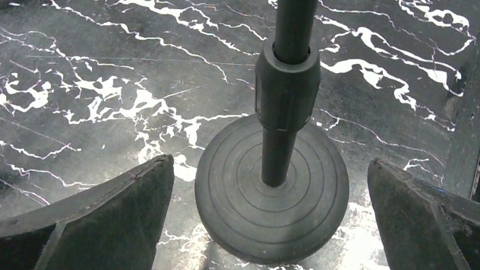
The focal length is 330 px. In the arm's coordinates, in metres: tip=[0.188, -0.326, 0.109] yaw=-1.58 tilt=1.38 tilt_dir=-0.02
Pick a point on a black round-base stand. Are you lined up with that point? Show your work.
Black round-base stand: pixel (293, 213)
Spot straight below the gripper: (264, 211)
Error right in the image ~ 0.020 m
Error up in the image ~ 0.000 m
Image right, in the arm's axes = (cos(yaw), sin(yaw)) = (cos(-1.58), sin(-1.58)) = (-0.009, -1.000)
Image up, in the arm's axes = (-sin(yaw), cos(yaw)) = (1.000, -0.009)
Move = error right * image right + error up * image up = 0.020 * (-0.009, -1.000) + 0.000 * (1.000, -0.009) = (0.000, -0.020) m
Target = tip + move = (0.188, -0.326) + (0.000, -0.020) = (0.188, -0.346) m
Length of the move = sqrt(0.000**2 + (-0.020)**2) = 0.02000 m
Lined up (within 0.02 m)? 0.02000 >= 0.02, so no
